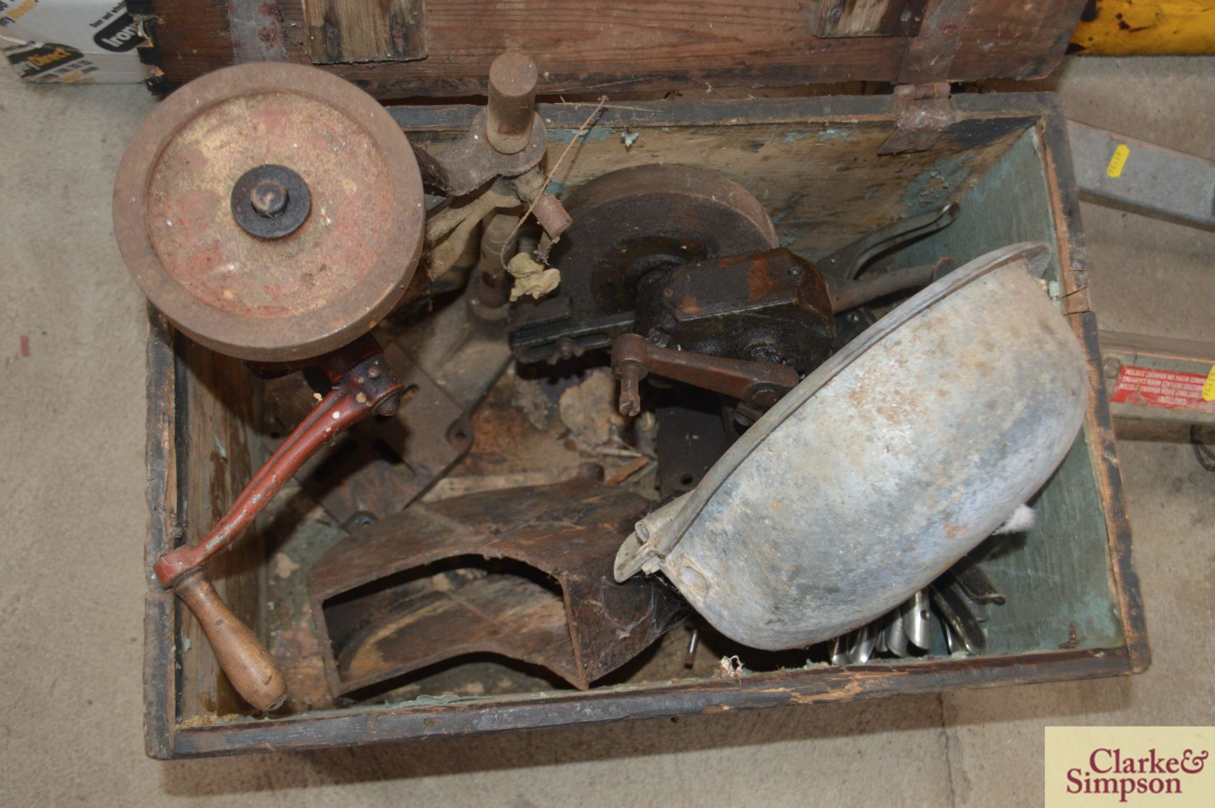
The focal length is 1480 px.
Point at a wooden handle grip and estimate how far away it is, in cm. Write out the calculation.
Position in the image: (233, 644)
Edges: (185, 575), (276, 706)
Size in pixels = √((276 - 185)² + (706 - 575)²) = 160 px
True size ≈ 10.2 cm
Depth = focal length · true size / size in pixels = 1480 · 10.2 / 160 = 94.3 cm
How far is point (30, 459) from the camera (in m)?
1.229
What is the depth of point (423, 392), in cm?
121.0
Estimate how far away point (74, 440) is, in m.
1.241
